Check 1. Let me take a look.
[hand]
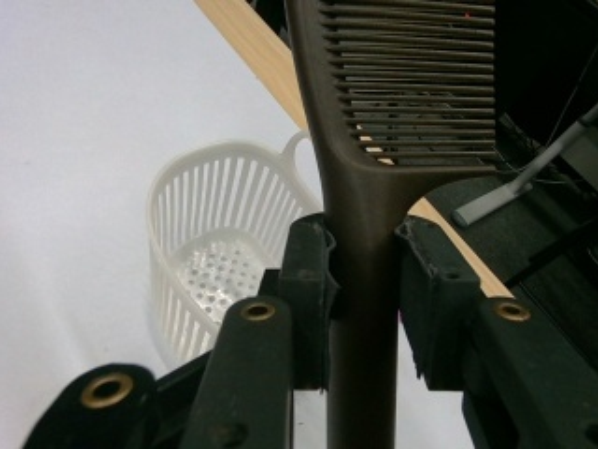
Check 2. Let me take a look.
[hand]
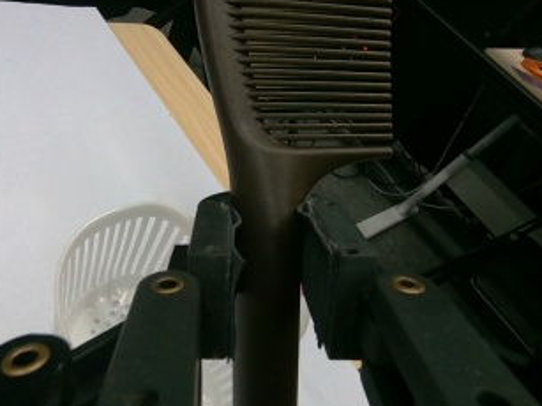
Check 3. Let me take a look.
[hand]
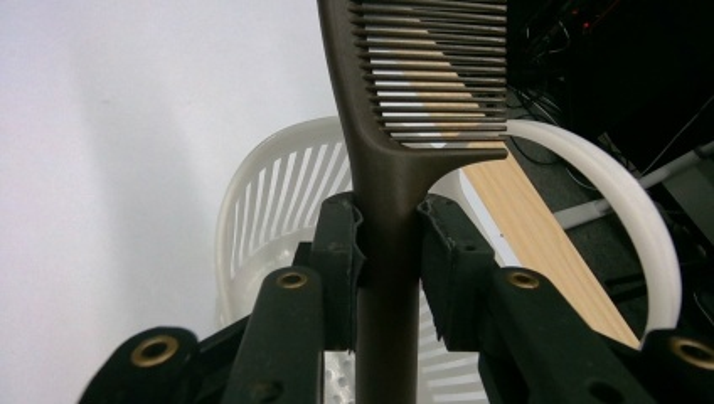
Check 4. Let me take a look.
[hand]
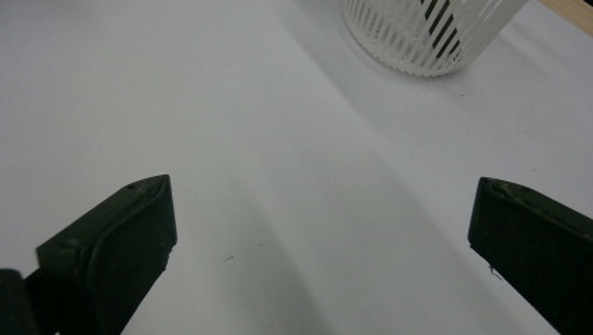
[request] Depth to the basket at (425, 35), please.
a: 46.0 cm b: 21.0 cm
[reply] b: 21.0 cm
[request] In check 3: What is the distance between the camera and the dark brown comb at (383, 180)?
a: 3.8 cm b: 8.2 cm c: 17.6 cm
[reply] b: 8.2 cm
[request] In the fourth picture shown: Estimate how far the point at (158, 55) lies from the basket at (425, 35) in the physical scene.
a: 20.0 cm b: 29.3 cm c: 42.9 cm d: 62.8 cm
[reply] a: 20.0 cm
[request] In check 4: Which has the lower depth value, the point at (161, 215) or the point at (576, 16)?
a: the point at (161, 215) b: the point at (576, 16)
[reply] a: the point at (161, 215)
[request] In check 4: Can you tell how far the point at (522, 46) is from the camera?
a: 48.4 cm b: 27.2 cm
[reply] b: 27.2 cm
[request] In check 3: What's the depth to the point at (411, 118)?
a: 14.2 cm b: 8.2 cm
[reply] b: 8.2 cm
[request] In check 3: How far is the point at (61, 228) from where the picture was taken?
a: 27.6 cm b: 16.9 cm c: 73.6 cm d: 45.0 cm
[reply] b: 16.9 cm
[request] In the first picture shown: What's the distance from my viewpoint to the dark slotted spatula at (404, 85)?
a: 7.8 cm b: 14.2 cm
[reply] a: 7.8 cm
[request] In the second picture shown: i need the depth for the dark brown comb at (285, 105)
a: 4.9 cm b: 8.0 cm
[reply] b: 8.0 cm
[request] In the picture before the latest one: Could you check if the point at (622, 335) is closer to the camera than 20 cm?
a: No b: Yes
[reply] a: No
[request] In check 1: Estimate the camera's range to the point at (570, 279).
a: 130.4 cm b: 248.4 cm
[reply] a: 130.4 cm
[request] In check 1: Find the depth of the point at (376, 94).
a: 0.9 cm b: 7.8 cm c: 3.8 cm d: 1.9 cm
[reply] b: 7.8 cm
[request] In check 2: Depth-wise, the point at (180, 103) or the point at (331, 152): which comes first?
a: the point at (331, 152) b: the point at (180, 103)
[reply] a: the point at (331, 152)
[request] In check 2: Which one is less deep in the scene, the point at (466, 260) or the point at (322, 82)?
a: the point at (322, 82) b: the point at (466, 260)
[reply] a: the point at (322, 82)
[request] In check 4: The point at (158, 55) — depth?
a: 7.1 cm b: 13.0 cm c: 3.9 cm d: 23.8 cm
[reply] d: 23.8 cm
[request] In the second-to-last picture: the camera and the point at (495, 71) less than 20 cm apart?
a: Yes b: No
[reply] a: Yes
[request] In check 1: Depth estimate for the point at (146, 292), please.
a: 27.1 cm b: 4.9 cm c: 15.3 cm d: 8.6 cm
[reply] a: 27.1 cm
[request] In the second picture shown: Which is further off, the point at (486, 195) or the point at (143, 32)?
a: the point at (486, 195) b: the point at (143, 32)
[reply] a: the point at (486, 195)
